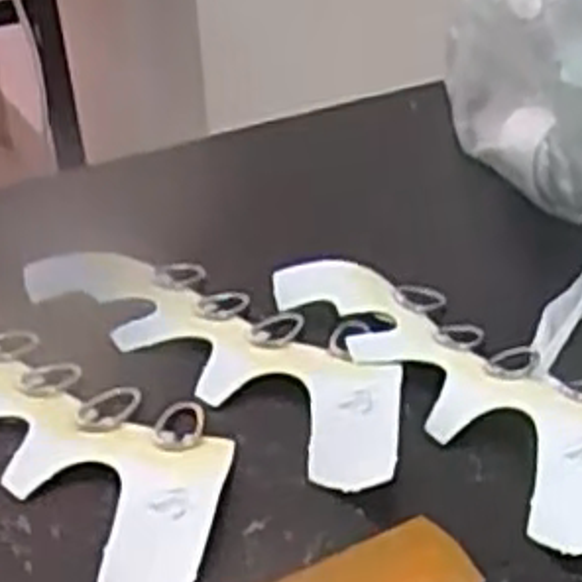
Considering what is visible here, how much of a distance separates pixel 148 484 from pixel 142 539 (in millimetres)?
32

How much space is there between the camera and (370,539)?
18.00 inches

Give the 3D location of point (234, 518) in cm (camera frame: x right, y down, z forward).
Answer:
(-2.2, 8.8, 46.6)

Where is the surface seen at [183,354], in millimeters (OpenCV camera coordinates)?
(-50, 31, 572)

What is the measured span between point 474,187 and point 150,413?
256 mm

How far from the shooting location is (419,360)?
0.542 metres

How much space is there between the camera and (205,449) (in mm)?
503

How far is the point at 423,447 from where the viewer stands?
51.0 cm

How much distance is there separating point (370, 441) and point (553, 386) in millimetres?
89

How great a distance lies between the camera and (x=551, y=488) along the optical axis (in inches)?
18.27

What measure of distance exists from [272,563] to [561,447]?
0.127 metres

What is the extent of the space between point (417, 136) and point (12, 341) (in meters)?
0.286

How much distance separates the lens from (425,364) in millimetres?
541

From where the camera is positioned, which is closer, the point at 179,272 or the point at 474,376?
the point at 474,376

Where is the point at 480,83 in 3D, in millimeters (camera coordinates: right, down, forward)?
(115, -124, 734)

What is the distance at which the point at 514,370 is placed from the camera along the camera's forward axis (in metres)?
0.534

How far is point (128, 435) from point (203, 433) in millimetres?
31

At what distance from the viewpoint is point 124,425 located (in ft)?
1.711

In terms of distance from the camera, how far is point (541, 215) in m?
0.659
